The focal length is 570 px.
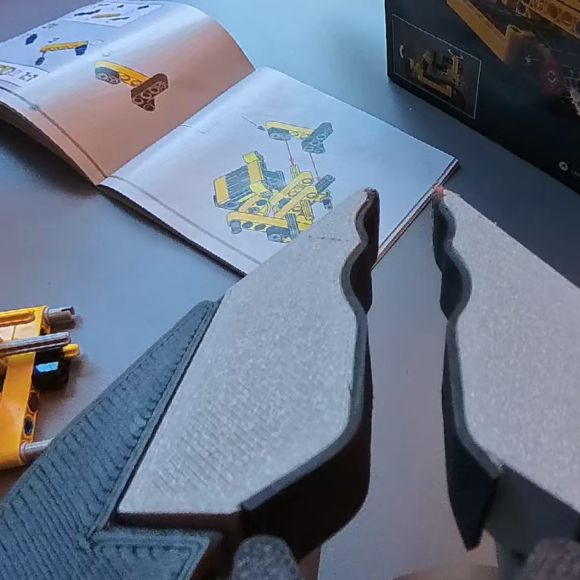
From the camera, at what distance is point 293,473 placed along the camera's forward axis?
70 millimetres

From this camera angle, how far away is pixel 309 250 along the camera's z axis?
0.362ft

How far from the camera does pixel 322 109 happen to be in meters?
0.268

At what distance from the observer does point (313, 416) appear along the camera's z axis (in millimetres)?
77

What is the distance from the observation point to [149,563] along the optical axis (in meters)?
0.066

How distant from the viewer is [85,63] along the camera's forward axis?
0.886 ft

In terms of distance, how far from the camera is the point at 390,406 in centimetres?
18.6
